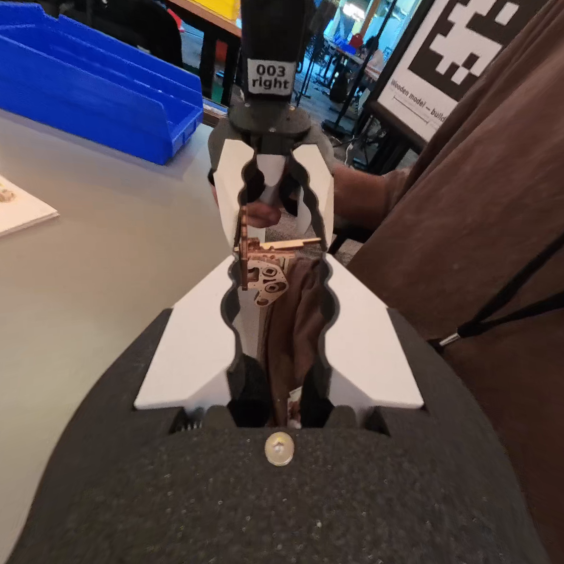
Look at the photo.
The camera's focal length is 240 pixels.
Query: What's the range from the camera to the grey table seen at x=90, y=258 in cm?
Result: It's about 27.3 cm away.
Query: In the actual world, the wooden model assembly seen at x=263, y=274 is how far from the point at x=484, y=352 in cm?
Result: About 17.2 cm, straight-line.
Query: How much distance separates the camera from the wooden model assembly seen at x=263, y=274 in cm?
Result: Close to 14.6 cm.
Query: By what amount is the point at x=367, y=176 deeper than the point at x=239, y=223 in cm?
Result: The gap is 19.8 cm.
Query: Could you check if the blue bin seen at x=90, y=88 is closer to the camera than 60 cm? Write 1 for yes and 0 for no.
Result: 1
